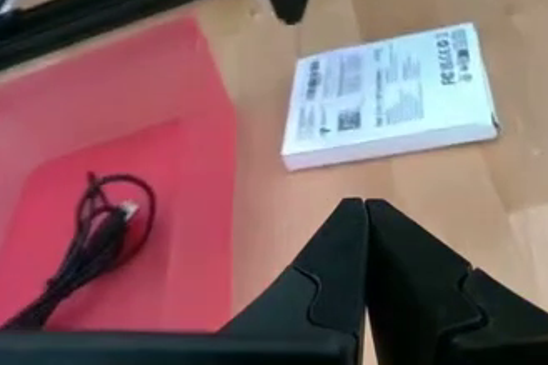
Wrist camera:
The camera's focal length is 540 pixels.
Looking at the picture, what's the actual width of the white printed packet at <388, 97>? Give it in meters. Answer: Best guess: 0.121 m.
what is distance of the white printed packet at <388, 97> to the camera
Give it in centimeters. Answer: About 31.9 cm from the camera.
